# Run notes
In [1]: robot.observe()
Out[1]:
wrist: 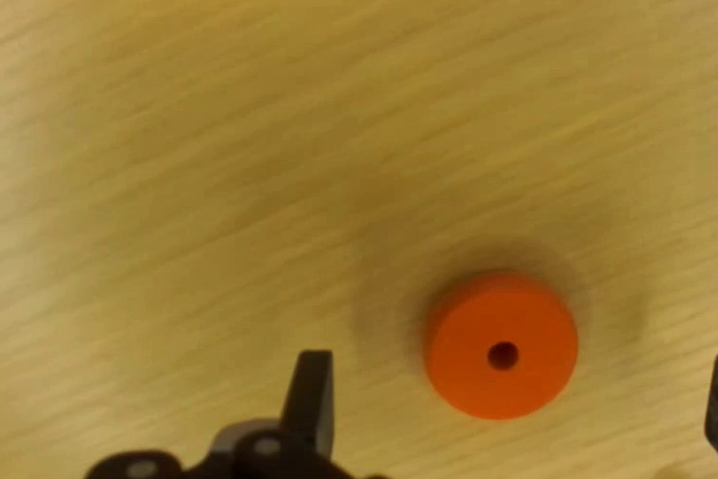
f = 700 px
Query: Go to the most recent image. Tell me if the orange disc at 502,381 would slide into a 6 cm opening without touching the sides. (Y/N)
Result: Y
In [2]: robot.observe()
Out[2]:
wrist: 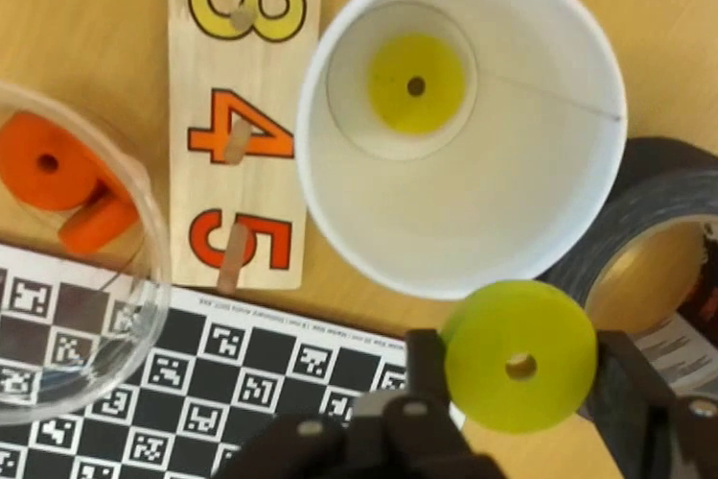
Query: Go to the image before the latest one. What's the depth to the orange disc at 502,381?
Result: Around 16.8 cm
